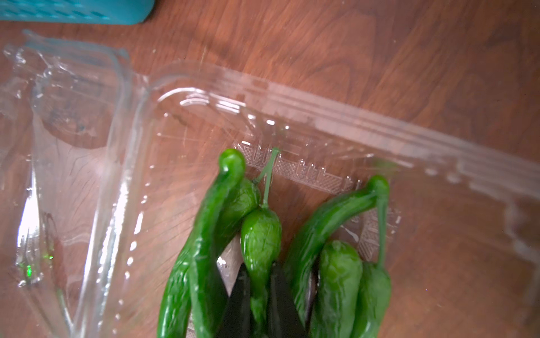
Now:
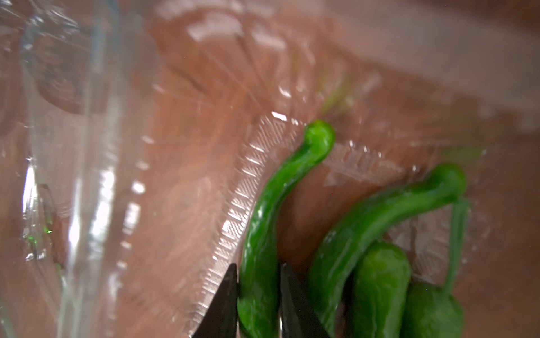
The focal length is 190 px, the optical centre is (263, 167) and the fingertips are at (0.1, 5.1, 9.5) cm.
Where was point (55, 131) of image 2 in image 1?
[57, 161]
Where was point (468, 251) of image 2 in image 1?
[390, 235]
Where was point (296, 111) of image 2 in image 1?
[260, 138]
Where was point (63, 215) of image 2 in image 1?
[68, 243]
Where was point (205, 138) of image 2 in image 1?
[190, 162]
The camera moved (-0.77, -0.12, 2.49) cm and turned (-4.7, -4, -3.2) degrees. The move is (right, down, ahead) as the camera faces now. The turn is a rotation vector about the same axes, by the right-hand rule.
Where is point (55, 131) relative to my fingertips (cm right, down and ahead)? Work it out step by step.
Same point in image 1: (57, 161)
Lens distortion: small
With the camera's turn undone = (57, 161) rotated by (4.7, 4, 3.2) degrees = (83, 136)
Disparity in x = 83 - 55 = 28 px
Pixels from centre = 83 - 263 = -180 px
Depth = (focal length * move right - pixels from centre * move ahead) / disparity = (190 * (-0.77) - (-180) * 2.49) / 28 = (-146.3 - (-448.2)) / 28 = 301.9 / 28 = 10.8 cm
Right of the camera: about -11.9 cm
Down from the camera: about -1.9 cm
From the fingertips = (right, down, depth) - fingertips = (-11.9, -1.9, 10.8) - (0.1, 5.1, 9.5) = (-12.0, -7.0, 1.3) cm
Would the fingertips close on that exact spot? no
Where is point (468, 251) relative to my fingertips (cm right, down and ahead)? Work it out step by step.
Same point in image 1: (390, 235)
Lens distortion: small
With the camera's turn undone = (390, 235) rotated by (4.7, 4, 3.2) degrees = (402, 228)
Disparity in x = 402 - 468 = -66 px
Pixels from centre = 402 - 263 = 139 px
Depth = (focal length * move right - pixels from centre * move ahead) / disparity = (190 * (-0.77) - 139 * 2.49) / (-66) = (-146.3 - 346.11) / (-66) = -492.41 / (-66) = 7.5 cm
Right of the camera: about 8.2 cm
Down from the camera: about 3.1 cm
From the fingertips = (right, down, depth) - fingertips = (8.2, 3.1, 7.5) - (0.1, 5.1, 9.5) = (8.1, -2.0, -2.0) cm
Would the fingertips close on that exact spot? no
